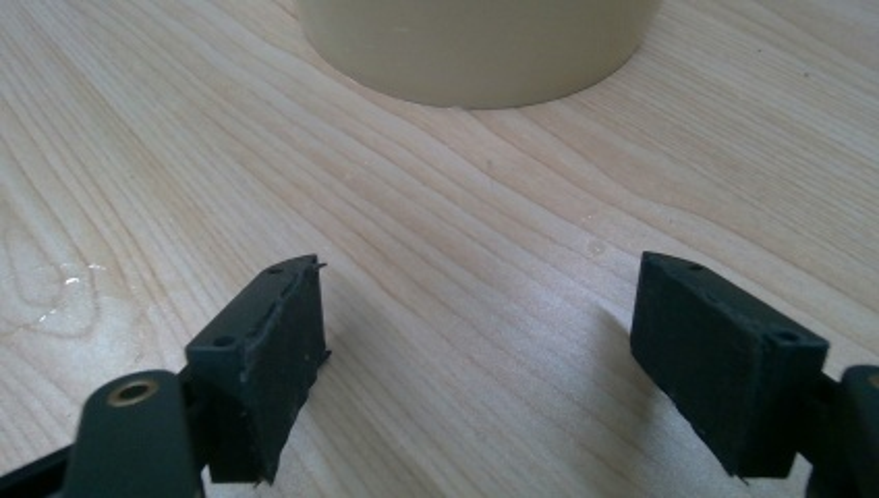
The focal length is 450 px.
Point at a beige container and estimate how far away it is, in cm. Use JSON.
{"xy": [479, 54], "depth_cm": 12.5}
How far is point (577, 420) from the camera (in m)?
0.096
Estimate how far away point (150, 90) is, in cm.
14.8
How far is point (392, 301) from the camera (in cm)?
11.0
